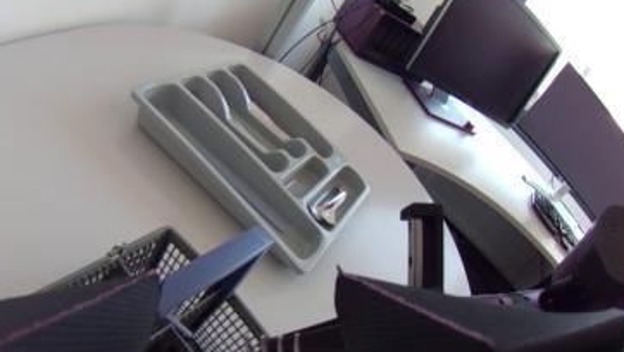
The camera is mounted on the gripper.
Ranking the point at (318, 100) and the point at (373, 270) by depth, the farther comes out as the point at (318, 100).
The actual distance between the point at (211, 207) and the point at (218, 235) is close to 47 mm.
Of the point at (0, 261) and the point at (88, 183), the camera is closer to the point at (0, 261).
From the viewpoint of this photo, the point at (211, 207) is 531 mm away.
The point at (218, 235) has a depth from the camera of 504 mm.
